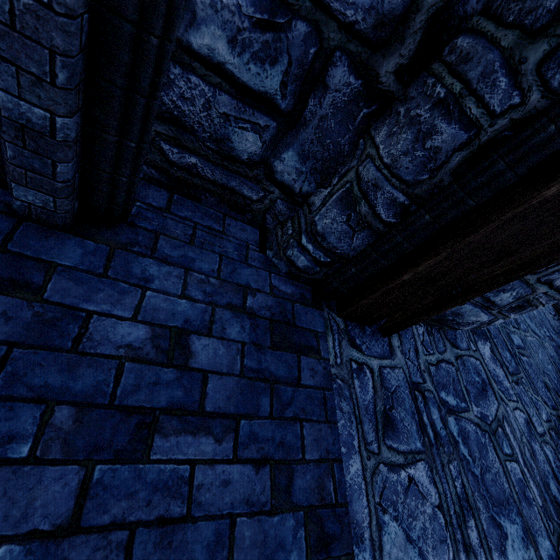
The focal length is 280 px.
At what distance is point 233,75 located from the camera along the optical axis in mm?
1365

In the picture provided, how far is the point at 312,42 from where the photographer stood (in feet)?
4.16

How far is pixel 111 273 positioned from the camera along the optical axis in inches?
54.2

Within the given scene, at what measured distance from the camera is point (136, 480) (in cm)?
104

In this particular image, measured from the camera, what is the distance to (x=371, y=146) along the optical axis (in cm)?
154

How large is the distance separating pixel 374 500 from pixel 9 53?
2365mm

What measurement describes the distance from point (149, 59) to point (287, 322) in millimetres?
1440

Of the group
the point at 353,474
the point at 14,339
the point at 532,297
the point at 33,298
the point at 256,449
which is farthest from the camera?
the point at 532,297

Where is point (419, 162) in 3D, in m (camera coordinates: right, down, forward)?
(0.66, -0.56, 1.33)

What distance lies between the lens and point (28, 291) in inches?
45.5

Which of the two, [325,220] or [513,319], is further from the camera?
[513,319]

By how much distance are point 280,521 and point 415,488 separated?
3.22 feet

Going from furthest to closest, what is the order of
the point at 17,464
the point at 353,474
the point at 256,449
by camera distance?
the point at 353,474 > the point at 256,449 > the point at 17,464

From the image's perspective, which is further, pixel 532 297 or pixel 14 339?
pixel 532 297

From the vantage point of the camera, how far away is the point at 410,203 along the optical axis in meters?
1.50

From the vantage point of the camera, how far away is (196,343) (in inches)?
56.4

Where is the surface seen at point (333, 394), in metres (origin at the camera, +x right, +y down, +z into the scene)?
(0.34, 0.71, 1.75)

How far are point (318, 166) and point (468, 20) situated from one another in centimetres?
91

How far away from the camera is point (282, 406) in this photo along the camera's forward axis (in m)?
1.52

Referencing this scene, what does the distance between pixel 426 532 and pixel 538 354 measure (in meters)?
4.00

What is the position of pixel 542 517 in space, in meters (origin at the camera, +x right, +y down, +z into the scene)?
(2.13, 1.93, 2.27)

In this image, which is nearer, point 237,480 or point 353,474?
point 237,480

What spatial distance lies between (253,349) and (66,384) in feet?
2.77
